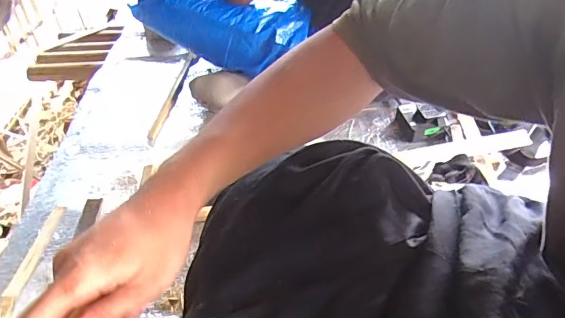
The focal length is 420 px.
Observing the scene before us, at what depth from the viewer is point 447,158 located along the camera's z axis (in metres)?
0.732

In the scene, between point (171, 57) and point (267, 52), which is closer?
point (267, 52)

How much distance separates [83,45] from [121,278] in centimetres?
105.8

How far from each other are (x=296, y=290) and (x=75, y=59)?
0.998m

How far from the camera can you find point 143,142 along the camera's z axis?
0.798 m

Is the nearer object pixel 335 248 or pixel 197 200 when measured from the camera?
pixel 197 200

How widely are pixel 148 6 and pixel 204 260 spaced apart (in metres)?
0.547

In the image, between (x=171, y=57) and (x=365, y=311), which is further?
(x=171, y=57)

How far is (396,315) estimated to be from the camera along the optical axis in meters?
0.347

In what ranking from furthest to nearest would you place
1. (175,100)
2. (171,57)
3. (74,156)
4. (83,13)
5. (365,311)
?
(83,13) > (171,57) > (175,100) > (74,156) > (365,311)

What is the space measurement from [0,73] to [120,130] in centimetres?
108.7

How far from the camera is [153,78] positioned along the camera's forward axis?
1025mm

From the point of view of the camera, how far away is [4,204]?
1301 millimetres

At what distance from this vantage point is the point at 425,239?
375 millimetres

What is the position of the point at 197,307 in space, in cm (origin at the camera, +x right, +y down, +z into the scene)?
(-7.6, 13.1, 37.7)

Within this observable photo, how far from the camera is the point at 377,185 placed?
409 mm

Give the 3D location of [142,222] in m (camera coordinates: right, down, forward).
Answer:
(-0.096, 0.043, 0.289)

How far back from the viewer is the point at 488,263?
33.6 cm

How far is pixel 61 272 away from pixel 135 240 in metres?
0.047

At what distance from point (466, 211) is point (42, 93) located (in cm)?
181.1

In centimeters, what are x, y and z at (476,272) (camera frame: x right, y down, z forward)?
(14.7, 8.5, 33.5)

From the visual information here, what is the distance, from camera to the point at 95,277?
26.1 cm

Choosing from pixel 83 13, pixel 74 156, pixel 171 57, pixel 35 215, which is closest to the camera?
pixel 35 215
